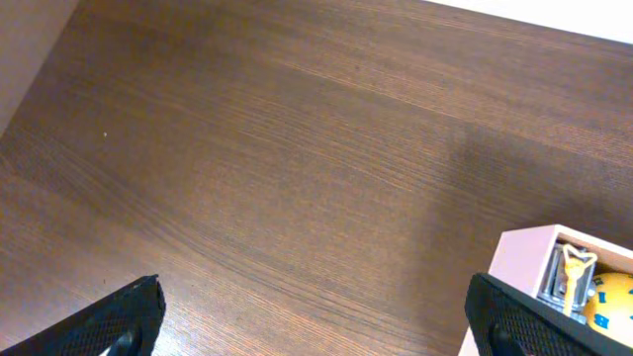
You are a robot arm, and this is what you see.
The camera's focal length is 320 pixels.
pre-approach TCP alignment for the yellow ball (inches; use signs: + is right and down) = +10, +6
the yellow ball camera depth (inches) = 11
